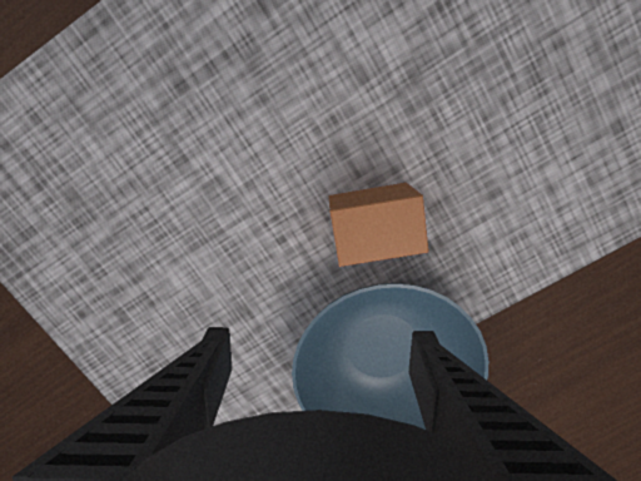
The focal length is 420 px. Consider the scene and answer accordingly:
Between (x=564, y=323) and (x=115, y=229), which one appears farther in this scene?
(x=564, y=323)

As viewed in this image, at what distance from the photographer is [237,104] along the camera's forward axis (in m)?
0.358

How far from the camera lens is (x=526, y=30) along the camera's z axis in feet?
1.121

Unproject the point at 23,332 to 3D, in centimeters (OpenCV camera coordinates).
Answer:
(-29.8, 9.2, 42.0)

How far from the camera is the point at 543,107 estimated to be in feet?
1.176

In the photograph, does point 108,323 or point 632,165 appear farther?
point 108,323

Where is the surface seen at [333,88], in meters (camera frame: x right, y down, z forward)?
(0.011, -0.128, 0.354)

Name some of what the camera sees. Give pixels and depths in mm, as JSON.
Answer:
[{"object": "bowl", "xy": [377, 350], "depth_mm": 421}, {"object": "block", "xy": [378, 223], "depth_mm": 320}]

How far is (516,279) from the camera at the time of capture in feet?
1.324

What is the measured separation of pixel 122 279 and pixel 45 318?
0.299ft

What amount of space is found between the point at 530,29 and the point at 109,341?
47.8 cm

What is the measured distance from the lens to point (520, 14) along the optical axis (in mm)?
338

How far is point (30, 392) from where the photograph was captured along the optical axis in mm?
440

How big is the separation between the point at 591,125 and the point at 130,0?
0.398 metres

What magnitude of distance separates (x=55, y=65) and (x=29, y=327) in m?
0.252

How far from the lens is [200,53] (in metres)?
0.347

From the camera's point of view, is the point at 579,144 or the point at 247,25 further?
the point at 579,144

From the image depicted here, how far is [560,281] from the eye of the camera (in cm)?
40.4
